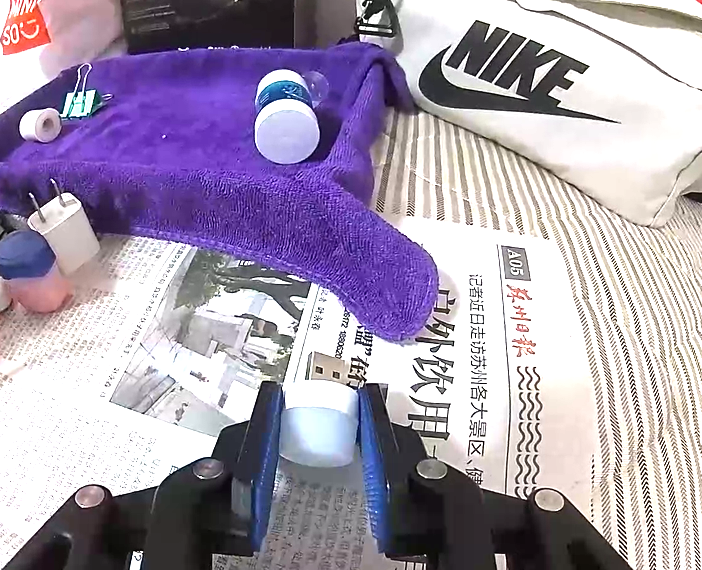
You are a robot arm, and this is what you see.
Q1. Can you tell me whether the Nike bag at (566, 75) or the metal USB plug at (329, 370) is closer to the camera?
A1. the metal USB plug

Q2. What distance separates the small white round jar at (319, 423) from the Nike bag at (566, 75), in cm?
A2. approx. 24.2 cm

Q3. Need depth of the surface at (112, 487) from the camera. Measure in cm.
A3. approx. 9.5 cm

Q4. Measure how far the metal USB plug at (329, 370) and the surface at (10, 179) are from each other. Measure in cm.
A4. approx. 21.2 cm

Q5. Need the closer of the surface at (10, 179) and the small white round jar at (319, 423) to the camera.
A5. the small white round jar at (319, 423)

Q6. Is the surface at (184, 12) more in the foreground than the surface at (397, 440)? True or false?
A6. false

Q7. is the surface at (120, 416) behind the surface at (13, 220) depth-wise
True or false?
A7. false

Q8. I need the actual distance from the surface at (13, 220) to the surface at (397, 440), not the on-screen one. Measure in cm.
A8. approx. 25.2 cm

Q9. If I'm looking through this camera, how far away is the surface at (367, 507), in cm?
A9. approx. 10.2 cm

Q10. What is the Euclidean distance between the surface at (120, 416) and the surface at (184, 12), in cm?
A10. approx. 40.5 cm

